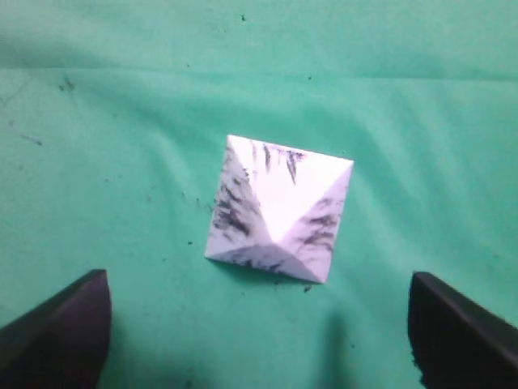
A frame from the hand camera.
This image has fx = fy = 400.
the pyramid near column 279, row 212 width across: 6.0 centimetres
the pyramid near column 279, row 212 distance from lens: 18.8 centimetres
